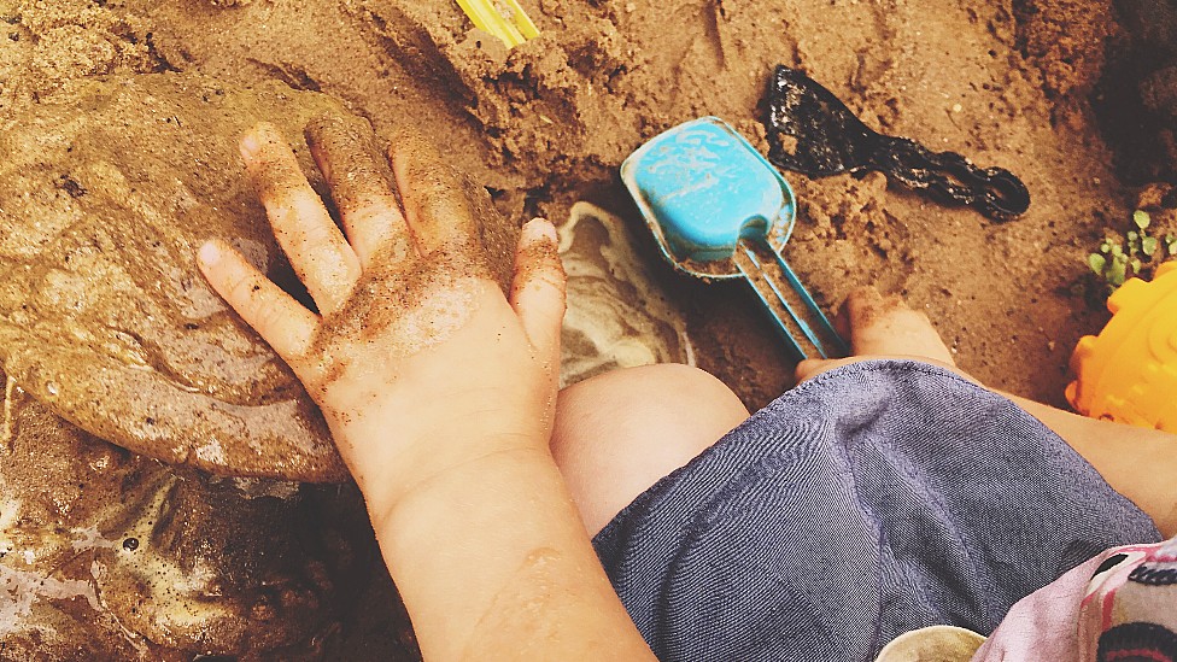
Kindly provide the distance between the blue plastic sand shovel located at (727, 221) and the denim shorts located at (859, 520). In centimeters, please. 18.8cm.
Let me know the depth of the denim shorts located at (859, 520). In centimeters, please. 32.3cm.
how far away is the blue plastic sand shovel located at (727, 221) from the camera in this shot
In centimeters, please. 46.4cm.
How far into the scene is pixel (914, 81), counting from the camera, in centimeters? 52.7cm.
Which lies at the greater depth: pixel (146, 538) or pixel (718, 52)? Pixel (718, 52).
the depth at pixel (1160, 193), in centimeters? 51.3cm.
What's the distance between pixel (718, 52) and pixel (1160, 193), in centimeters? 25.8cm.
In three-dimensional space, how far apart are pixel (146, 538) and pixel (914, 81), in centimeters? 45.1cm.
